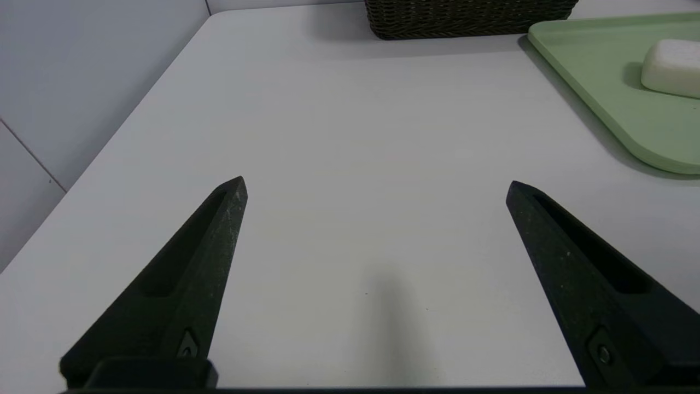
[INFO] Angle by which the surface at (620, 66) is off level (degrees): 0°
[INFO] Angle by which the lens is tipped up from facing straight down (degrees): 45°
